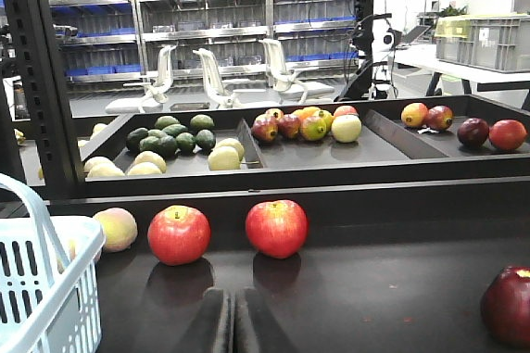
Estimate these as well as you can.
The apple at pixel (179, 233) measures 9.7 cm across.
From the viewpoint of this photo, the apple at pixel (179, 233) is 68.6 cm away.
